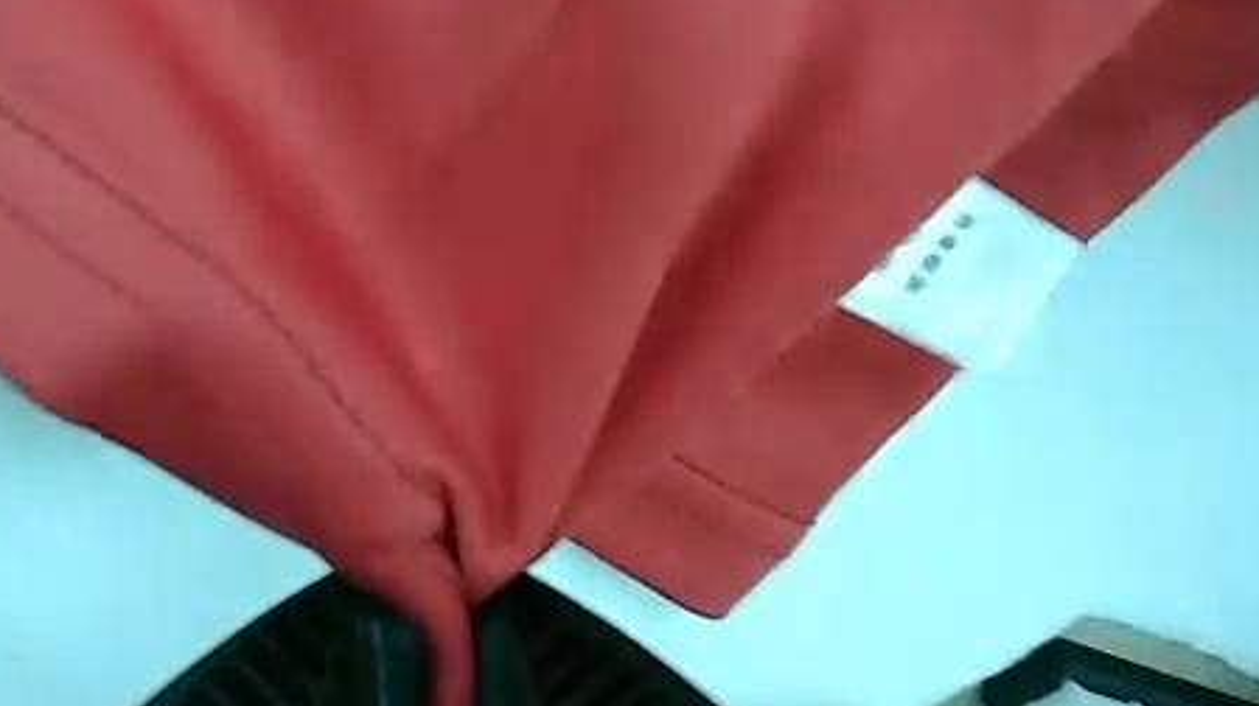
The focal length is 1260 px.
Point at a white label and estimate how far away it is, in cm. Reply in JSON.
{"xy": [963, 273], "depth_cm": 17.4}
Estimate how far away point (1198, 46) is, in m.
0.156
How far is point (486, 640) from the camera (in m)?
0.121
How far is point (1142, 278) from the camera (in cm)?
18.3
